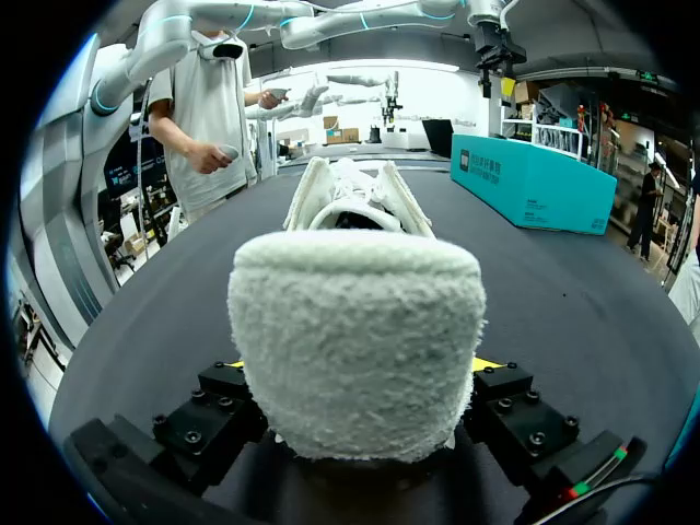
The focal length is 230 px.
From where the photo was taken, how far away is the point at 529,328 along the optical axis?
5.95 inches

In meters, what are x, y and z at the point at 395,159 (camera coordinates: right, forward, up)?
(0.147, 1.096, 0.574)

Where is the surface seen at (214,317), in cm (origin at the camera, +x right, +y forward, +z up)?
(-14.0, 17.5, -4.4)

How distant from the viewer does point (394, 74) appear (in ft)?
3.763

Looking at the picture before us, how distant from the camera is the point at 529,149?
0.807 ft

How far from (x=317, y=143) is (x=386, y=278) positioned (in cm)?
430.0

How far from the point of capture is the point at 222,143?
0.596 meters

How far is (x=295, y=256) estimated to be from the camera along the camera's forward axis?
0.140 ft

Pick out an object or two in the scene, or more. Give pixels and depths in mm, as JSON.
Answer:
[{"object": "shoe", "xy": [357, 329], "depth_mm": 42}]

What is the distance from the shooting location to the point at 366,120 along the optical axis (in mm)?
3394

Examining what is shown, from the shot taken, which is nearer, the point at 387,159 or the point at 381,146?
the point at 387,159

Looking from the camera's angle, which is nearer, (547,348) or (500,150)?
(547,348)

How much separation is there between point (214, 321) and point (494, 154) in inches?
19.56

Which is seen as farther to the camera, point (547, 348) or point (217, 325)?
point (217, 325)

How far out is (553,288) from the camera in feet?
0.620

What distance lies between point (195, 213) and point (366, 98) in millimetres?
2007

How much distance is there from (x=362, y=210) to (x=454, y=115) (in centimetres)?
440.5

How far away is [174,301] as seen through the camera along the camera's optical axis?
0.628 feet
